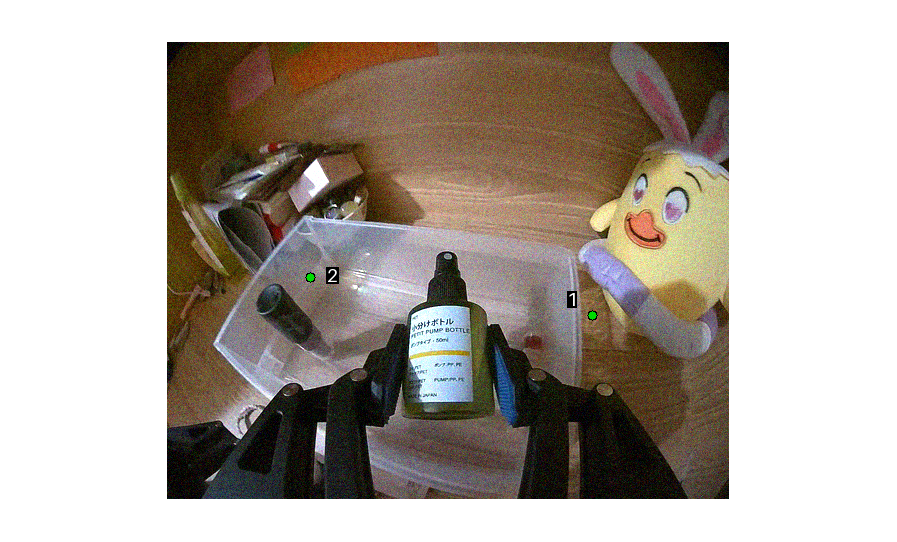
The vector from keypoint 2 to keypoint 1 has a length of 30.0 centimetres.
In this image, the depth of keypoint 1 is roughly 19.7 centimetres.
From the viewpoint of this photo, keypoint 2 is 22.4 centimetres away.
